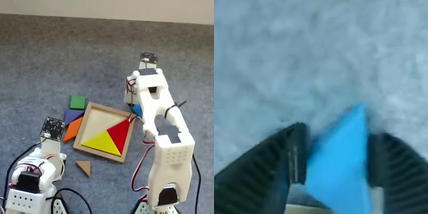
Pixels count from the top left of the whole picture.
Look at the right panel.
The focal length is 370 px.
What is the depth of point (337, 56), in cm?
11.0
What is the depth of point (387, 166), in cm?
10.1
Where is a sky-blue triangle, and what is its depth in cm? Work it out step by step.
Location: (341, 168)
Edges: (306, 174), (366, 169)
Span in pixels = sqrt((366 - 306)^2 + (174 - 169)^2) = 60 px
Real span: about 1.8 cm
Depth = focal length * real span / span in pixels = 370 * 1.8 / 60 = 11.1 cm
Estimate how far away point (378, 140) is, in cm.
11.0
